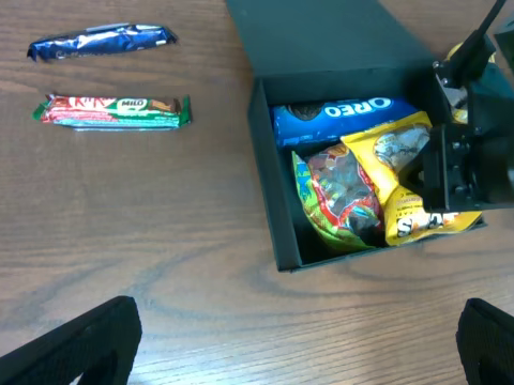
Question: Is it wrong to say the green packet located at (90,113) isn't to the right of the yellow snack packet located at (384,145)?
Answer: no

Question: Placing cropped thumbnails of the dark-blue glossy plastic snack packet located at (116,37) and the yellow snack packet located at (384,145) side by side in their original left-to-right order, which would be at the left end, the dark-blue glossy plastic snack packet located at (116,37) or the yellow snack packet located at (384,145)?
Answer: the dark-blue glossy plastic snack packet

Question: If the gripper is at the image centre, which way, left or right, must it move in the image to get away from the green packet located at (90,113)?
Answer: right

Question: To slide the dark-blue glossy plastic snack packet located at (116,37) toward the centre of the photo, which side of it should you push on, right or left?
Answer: left

